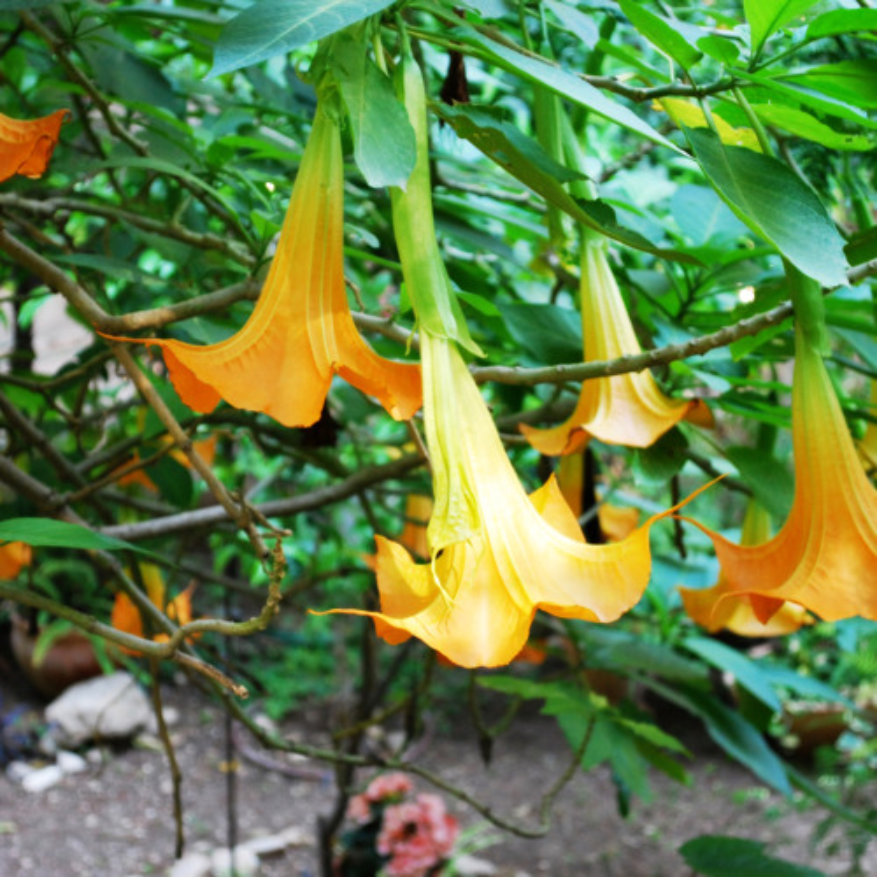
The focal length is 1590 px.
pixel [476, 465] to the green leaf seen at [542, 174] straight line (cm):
15.0
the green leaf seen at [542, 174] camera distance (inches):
31.4
